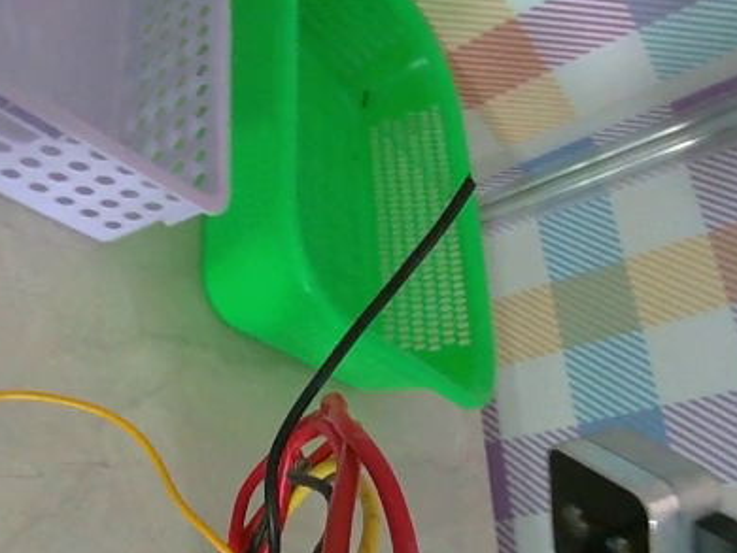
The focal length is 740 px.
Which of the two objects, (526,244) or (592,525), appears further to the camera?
(526,244)

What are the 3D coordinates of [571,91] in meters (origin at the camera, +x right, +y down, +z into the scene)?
(0.212, -0.193, 0.808)

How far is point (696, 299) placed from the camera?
79.6 centimetres

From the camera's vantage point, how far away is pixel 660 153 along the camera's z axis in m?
0.856

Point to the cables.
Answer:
[337,487]

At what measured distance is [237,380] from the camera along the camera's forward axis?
45.7 cm

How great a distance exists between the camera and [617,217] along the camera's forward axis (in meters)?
0.880

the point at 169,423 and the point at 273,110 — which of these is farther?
the point at 273,110

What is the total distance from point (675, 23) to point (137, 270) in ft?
1.913

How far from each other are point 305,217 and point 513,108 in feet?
1.132

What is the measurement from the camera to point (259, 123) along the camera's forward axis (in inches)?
17.12

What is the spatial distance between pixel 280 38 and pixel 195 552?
296mm

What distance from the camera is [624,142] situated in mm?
873

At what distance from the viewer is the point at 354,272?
621 mm

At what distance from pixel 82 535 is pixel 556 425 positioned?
0.600m

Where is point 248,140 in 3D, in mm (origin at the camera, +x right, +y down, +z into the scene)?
(-72, -81, 447)

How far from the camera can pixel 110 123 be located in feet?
1.400

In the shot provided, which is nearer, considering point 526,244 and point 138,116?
point 138,116

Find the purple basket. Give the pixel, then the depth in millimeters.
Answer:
[14,25], 390 millimeters
